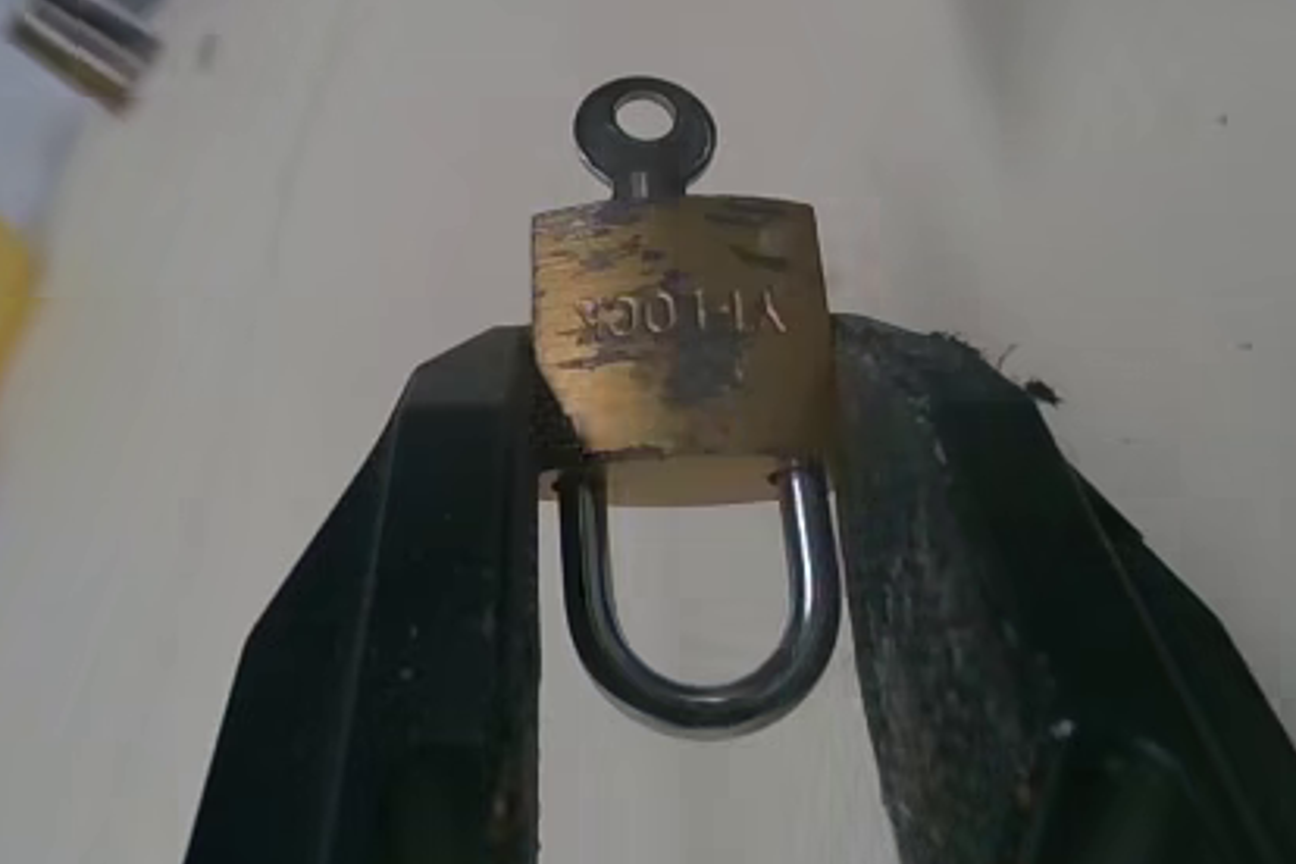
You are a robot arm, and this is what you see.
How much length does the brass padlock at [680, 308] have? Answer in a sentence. It comes to about 5.6 centimetres.
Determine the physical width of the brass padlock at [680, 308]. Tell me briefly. Around 2.0 centimetres, I'd say.
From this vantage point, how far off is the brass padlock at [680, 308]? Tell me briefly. Roughly 9.5 centimetres.
